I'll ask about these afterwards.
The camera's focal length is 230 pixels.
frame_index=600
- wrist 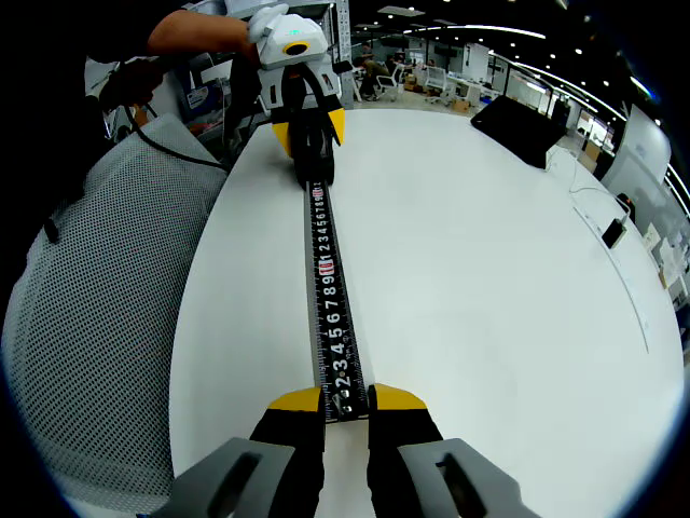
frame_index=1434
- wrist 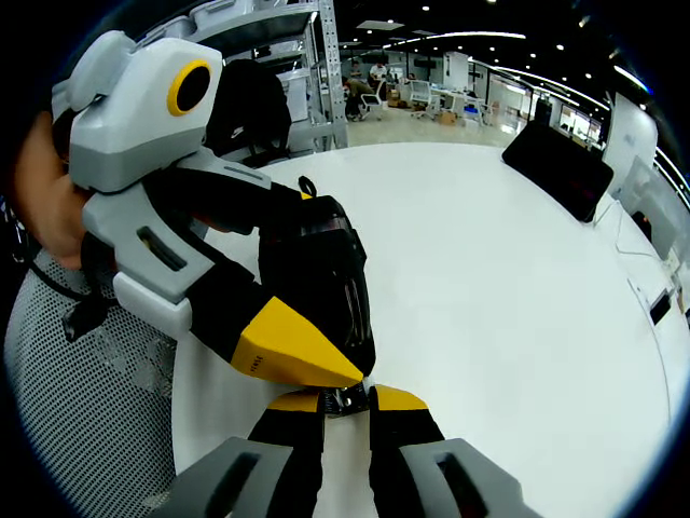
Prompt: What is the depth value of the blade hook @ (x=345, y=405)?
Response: 11.0 centimeters

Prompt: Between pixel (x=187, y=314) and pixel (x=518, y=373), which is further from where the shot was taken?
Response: Pixel (x=518, y=373)

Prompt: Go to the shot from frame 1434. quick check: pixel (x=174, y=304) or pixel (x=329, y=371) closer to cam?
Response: Pixel (x=174, y=304)

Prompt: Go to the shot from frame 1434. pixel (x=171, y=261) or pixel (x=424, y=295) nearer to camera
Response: Pixel (x=171, y=261)

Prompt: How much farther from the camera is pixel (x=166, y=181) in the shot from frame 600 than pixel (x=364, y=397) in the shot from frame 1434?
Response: 8.5 centimeters

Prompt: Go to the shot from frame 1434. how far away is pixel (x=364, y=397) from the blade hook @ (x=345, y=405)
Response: 1.1 centimeters

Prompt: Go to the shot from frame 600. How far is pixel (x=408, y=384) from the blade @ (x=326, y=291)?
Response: 8.3 centimeters

